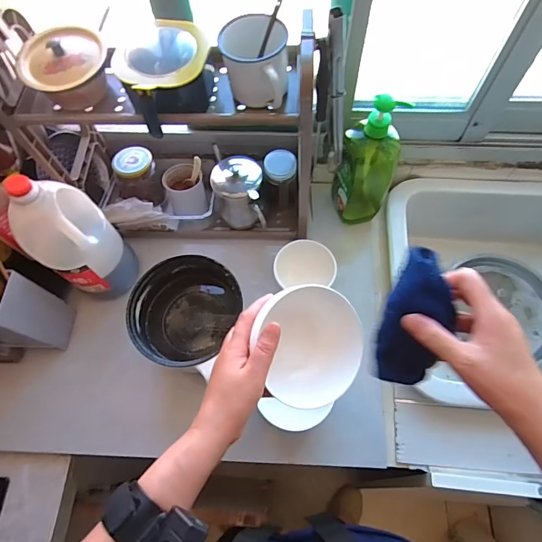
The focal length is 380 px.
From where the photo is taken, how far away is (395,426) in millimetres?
651

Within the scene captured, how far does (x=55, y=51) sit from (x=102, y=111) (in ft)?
0.28

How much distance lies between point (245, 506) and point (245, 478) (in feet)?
0.26

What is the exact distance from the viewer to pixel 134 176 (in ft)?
2.31

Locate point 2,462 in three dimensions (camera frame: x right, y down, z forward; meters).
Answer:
(-0.446, 0.319, 0.647)

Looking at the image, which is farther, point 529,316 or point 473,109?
point 529,316

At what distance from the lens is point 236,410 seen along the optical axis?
1.154ft

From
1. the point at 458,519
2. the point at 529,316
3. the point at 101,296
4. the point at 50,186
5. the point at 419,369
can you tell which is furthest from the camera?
the point at 458,519

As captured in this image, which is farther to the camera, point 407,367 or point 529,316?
point 529,316

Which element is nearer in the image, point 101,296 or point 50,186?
point 50,186

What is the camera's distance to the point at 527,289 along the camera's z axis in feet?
2.78

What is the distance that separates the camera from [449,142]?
743mm

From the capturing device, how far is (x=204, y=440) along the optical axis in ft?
1.12

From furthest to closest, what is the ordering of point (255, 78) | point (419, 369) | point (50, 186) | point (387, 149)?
point (387, 149)
point (50, 186)
point (255, 78)
point (419, 369)

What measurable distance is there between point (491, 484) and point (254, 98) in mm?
640

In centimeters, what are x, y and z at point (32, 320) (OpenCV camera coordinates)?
(-37.0, 7.7, 59.9)

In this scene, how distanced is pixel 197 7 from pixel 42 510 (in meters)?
0.88

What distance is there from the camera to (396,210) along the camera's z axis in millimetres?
767

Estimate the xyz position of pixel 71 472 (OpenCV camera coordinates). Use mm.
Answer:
(-341, 344, 665)

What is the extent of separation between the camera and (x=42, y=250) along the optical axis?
1.866ft

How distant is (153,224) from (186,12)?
0.36m

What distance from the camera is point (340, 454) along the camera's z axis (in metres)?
0.66

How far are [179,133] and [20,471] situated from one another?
0.65 metres
